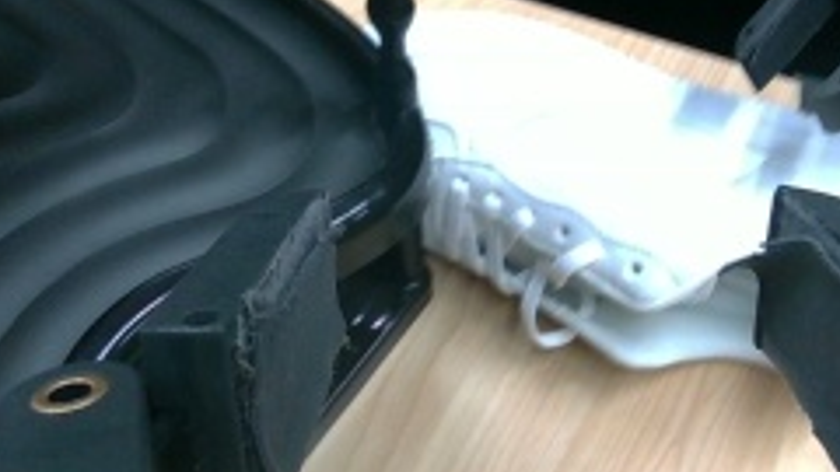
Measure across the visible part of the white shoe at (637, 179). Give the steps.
Real span ≈ 11.5 cm
Endpoints: (582, 337), (674, 77)
Span in the image = sqrt((674 - 582)^2 + (337 - 77)^2) = 276 px
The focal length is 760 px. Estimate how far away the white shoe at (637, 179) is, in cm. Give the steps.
Depth = focal length * real span / span in the image = 760 * 11.5 / 276 = 31.7 cm
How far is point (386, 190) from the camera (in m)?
0.248
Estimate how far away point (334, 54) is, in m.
0.282
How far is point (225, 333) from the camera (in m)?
0.074
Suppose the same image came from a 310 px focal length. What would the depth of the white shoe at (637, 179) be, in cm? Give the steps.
Depth = focal length * real span / span in the image = 310 * 11.5 / 276 = 12.9 cm
